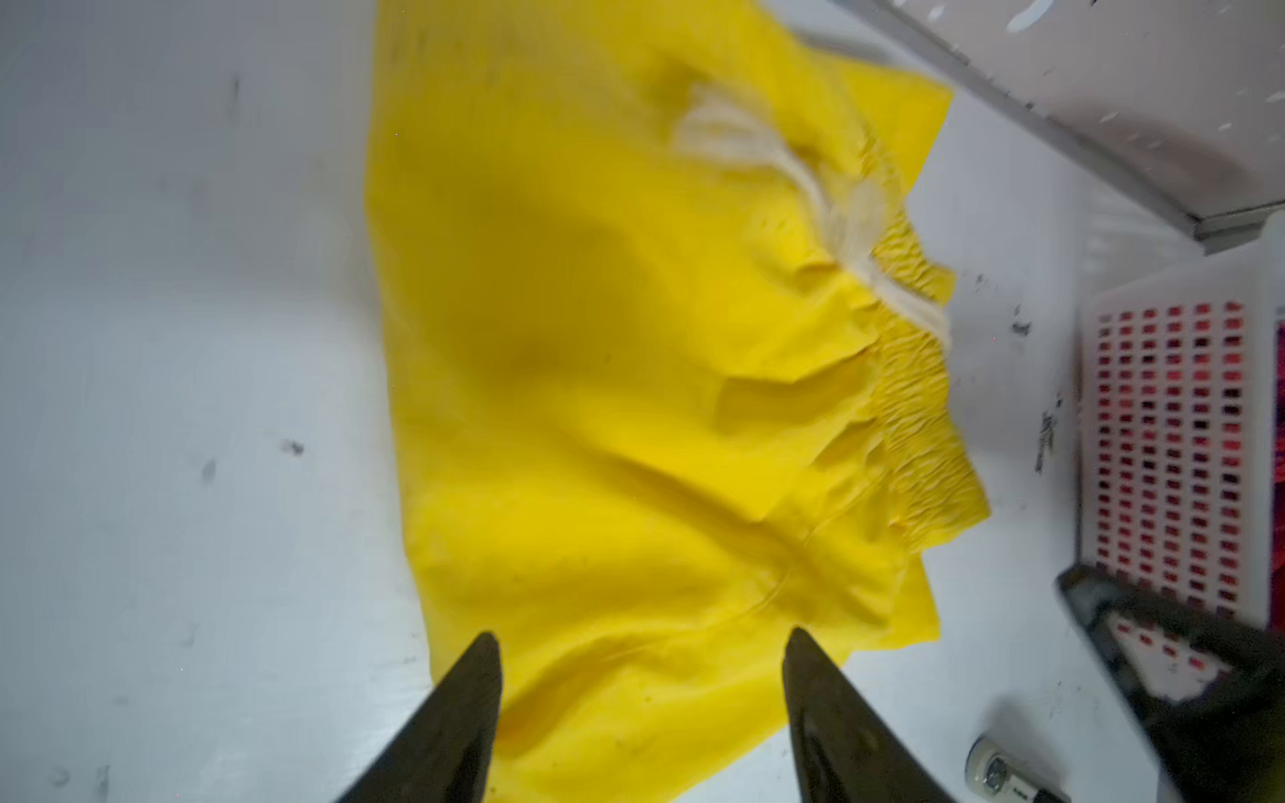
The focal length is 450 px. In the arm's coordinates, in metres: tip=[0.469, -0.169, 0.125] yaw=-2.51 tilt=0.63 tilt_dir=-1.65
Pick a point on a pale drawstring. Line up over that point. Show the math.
Pale drawstring: pixel (720, 135)
Where the gripper would land: (555, 556)
Offset right in the picture ≈ 0.056 m
Offset up in the picture ≈ 0.136 m
Picture right, in the arm's axes = (cos(yaw), sin(yaw)) = (cos(-2.51), sin(-2.51)) = (-0.807, -0.590)
Picture up, in the arm's axes = (-sin(yaw), cos(yaw)) = (0.590, -0.807)
Move = offset right × picture right + offset up × picture up = 0.056 × (-0.807, -0.590) + 0.136 × (0.590, -0.807) = (0.035, -0.143) m
Goal = tip + move = (0.469, -0.169) + (0.035, -0.143) = (0.504, -0.312) m
Distance to move = √(0.035² + (-0.143)²) = 0.147 m
Lined up already (within 0.02 m)? 0.147 ≥ 0.02, so no
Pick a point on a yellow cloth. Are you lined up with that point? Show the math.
Yellow cloth: pixel (684, 470)
Where the gripper would land: (555, 556)
Offset right in the picture ≈ 0.045 m
Offset up in the picture ≈ 0.024 m
Picture right, in the arm's axes = (cos(yaw), sin(yaw)) = (cos(-2.51), sin(-2.51)) = (-0.807, -0.590)
Picture up, in the arm's axes = (-sin(yaw), cos(yaw)) = (0.590, -0.807)
Move = offset right × picture right + offset up × picture up = 0.045 × (-0.807, -0.590) + 0.024 × (0.590, -0.807) = (-0.022, -0.046) m
Goal = tip + move = (0.469, -0.169) + (-0.022, -0.046) = (0.447, -0.215) m
Distance to move = √((-0.022)² + (-0.046)²) = 0.051 m
Lined up (within 0.02 m)? 0.051 ≥ 0.02, so no
